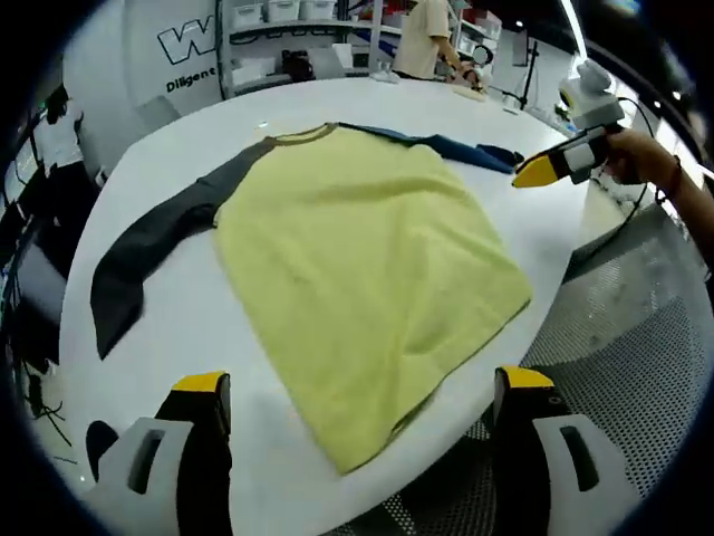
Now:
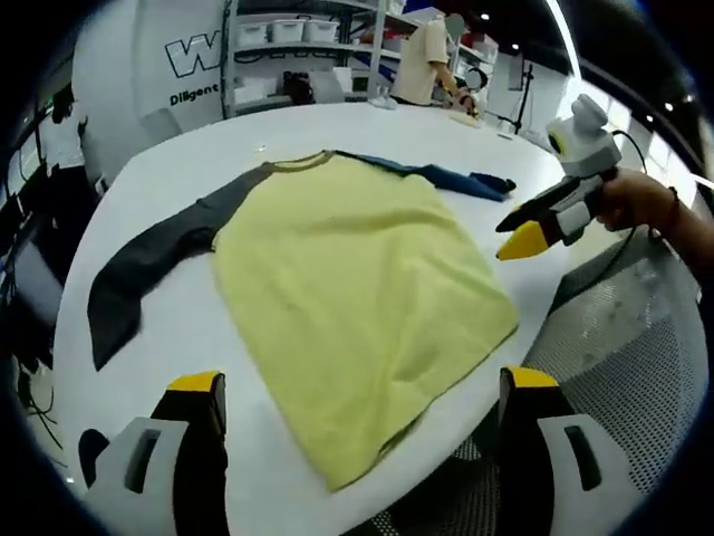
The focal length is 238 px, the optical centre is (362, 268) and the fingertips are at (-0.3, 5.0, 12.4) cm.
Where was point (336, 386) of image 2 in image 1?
[345, 360]
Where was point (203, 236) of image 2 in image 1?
[205, 212]
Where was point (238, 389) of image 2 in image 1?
[243, 369]
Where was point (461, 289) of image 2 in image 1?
[472, 257]
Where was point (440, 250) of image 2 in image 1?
[448, 218]
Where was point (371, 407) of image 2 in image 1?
[382, 382]
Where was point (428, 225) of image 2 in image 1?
[436, 193]
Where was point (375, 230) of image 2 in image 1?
[381, 198]
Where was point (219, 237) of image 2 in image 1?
[221, 212]
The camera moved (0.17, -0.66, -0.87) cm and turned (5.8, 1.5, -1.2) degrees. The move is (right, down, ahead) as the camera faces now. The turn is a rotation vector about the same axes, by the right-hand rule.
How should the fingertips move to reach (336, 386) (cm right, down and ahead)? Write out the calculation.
In image 1: (345, 360)
Lens distortion: small
Corrected for the turn = (345, 360) rotated by (-5.8, -1.5, 1.2) degrees = (336, 389)
Parallax in y = 389 − 386 = 3 px, too small to triangulate
Depth ≈ 14.6 cm
Right of the camera ≈ -1.8 cm
Down from the camera ≈ 8.0 cm
Offset = (right, down, depth) − fingertips = (-1.8, 8.0, 14.6) − (-0.3, 5.0, 12.4) = (-1.5, 3.0, 2.2) cm
Between the fingers? no
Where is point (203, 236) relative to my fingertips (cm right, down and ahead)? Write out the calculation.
In image 1: (205, 212)
Lens distortion: too large to triangulate
Depth ≈ 22.3 cm
Right of the camera ≈ -17.9 cm
Down from the camera ≈ -3.6 cm
Offset = (right, down, depth) − fingertips = (-17.9, -3.6, 22.3) − (-0.3, 5.0, 12.4) = (-17.6, -8.6, 9.9) cm
Between the fingers? no
